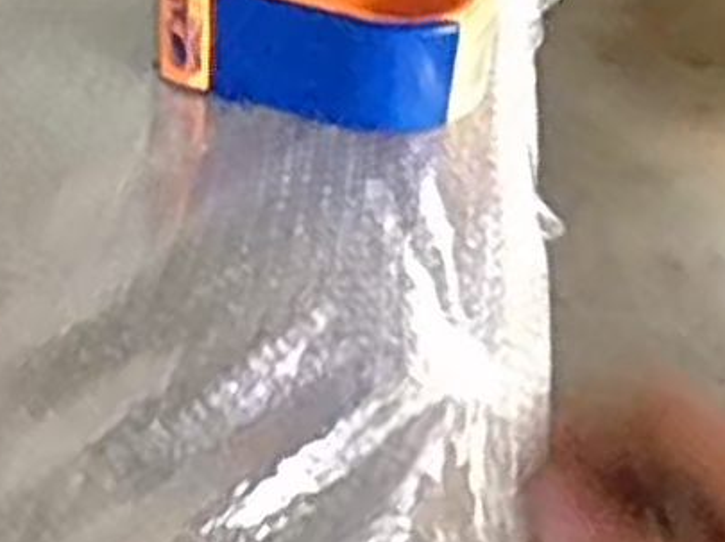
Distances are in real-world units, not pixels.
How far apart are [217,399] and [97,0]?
372mm

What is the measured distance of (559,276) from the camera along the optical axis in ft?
6.732

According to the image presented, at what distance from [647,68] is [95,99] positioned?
1.935 metres

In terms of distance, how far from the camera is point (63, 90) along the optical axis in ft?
2.266

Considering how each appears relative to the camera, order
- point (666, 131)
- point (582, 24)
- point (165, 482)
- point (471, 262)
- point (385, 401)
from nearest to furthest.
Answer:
point (165, 482)
point (385, 401)
point (471, 262)
point (666, 131)
point (582, 24)

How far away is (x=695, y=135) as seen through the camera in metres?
2.318

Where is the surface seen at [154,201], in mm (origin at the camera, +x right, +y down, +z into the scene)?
(-88, -30, 595)

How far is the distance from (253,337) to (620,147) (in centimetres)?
188.2

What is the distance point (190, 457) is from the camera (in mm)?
444

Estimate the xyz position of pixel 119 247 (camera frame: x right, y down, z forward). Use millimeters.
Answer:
(-97, -9, 556)

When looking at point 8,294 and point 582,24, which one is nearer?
point 8,294

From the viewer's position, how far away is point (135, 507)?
418 mm

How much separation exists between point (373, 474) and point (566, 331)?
60.34 inches

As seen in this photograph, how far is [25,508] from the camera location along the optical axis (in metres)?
0.408

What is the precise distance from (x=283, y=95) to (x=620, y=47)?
196.5 centimetres

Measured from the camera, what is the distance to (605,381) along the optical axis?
6.272 feet

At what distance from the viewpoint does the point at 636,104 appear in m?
2.414

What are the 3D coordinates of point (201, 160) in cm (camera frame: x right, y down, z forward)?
(-7.3, -5.0, 63.3)

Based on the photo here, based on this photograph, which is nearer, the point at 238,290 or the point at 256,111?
the point at 238,290

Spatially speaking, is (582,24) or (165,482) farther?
(582,24)

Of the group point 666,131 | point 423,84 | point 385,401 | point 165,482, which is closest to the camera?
point 165,482

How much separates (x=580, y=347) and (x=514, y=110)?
4.093 ft

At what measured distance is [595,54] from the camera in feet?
8.403
